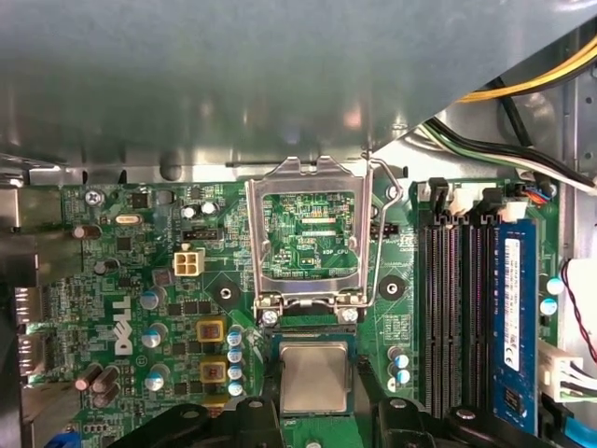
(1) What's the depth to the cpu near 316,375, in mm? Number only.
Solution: 161
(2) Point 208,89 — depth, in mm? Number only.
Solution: 66
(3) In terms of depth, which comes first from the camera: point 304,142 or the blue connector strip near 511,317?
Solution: point 304,142
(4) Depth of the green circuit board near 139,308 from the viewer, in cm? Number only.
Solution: 16.4
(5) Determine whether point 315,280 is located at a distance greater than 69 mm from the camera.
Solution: Yes
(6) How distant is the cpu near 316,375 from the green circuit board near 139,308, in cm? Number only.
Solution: 8.4
